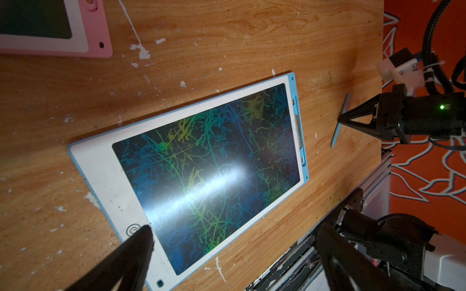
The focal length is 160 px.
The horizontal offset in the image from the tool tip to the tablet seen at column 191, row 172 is 5.1 cm left.
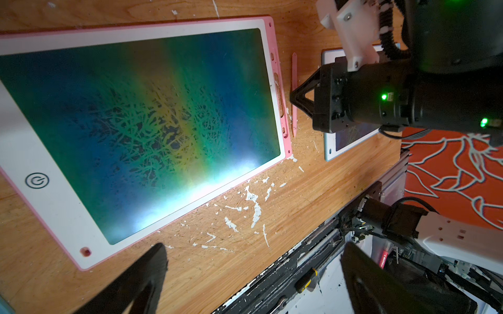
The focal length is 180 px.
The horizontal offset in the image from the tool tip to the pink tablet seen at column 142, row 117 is 11.0 cm left.
